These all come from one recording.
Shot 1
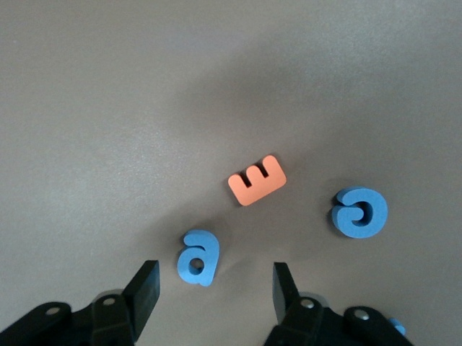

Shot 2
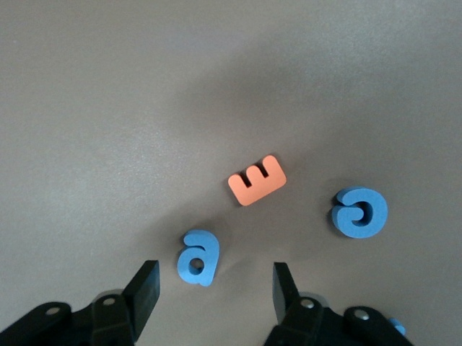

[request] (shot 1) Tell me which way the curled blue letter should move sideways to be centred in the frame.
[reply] left
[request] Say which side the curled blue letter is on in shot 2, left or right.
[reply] right
